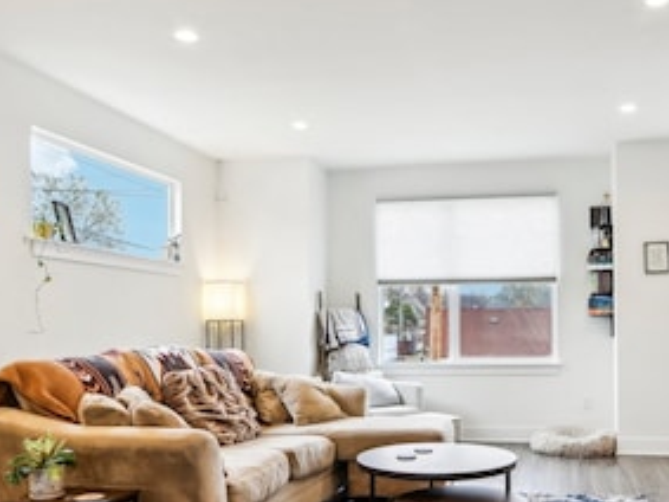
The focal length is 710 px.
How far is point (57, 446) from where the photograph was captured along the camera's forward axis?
8.98 feet

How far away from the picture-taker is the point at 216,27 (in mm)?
3964

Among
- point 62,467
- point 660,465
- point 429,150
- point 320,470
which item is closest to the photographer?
point 62,467

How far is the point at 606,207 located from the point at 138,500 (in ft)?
16.0

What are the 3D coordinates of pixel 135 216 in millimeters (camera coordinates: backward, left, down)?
(-5816, 1468, -231)

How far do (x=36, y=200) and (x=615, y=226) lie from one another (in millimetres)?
4279

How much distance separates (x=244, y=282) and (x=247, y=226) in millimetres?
523

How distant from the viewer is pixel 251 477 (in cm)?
306

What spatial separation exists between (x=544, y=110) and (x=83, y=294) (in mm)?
3414

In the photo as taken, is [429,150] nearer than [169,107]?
No

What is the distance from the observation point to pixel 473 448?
354cm

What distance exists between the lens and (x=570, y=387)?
6.22m

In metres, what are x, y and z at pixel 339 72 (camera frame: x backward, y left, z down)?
(-4.53, -0.06, -1.07)

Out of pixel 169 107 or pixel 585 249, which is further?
pixel 585 249

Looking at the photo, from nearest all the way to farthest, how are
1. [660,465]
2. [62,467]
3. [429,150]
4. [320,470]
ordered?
1. [62,467]
2. [320,470]
3. [660,465]
4. [429,150]

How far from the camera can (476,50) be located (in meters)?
4.09

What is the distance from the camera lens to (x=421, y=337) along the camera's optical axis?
267 inches

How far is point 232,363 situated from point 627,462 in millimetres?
3080

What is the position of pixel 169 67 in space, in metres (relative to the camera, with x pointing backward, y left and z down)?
(-4.57, 0.94, -1.06)

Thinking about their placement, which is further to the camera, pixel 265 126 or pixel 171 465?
pixel 265 126

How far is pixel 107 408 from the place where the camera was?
311 cm

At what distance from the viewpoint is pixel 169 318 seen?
236 inches

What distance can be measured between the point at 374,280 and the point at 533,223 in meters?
1.62
